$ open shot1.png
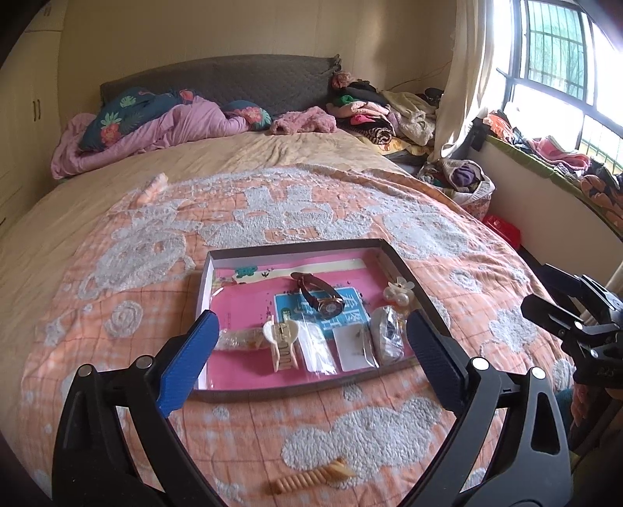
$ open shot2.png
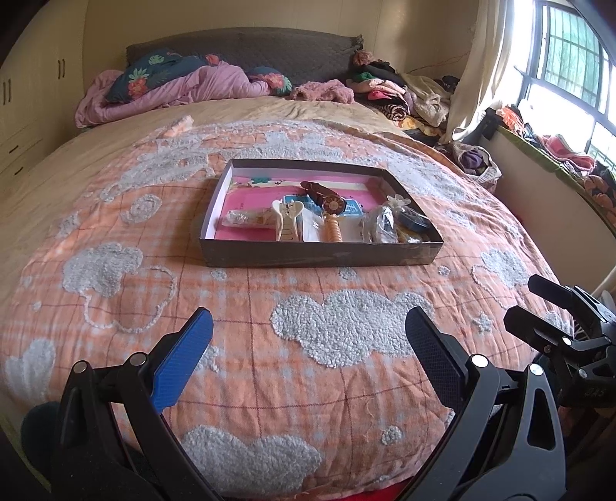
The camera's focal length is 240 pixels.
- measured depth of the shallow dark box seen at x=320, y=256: 26 centimeters
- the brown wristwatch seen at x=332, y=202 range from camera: 34 centimeters
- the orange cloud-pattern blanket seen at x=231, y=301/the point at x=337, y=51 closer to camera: The orange cloud-pattern blanket seen at x=231, y=301
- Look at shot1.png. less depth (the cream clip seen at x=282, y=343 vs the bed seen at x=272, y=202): The cream clip
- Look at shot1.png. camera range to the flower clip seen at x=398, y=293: 32 centimeters
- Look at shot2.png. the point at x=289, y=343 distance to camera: 21 centimeters
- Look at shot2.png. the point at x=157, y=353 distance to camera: 7 centimeters
